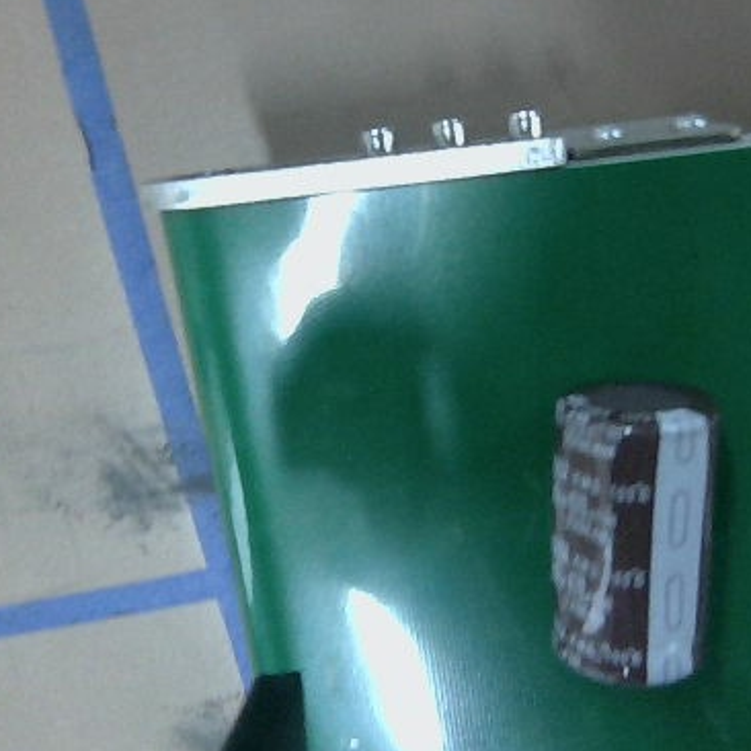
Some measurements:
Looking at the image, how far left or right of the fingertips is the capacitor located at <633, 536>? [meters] 0.02 m right.
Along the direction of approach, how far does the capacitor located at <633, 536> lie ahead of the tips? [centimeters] 3 cm.
